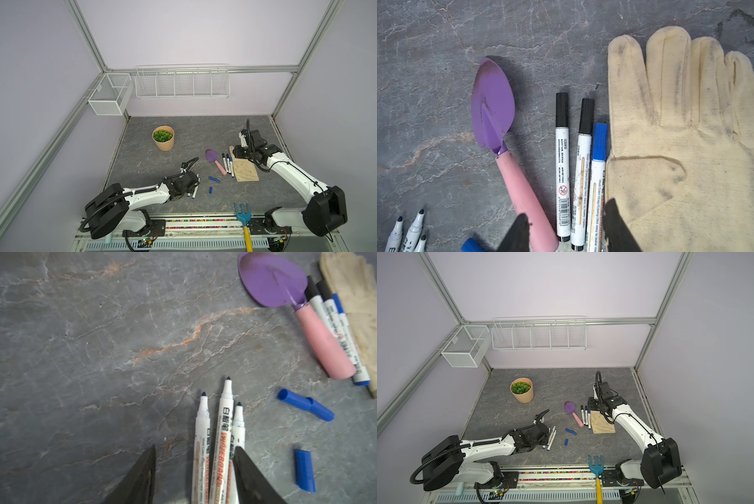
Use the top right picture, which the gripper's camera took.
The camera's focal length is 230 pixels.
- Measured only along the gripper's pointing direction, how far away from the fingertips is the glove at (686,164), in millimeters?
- 95 millimeters
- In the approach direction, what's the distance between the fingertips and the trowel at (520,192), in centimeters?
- 9.6 centimeters
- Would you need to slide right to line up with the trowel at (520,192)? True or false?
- false
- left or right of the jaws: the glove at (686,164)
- right
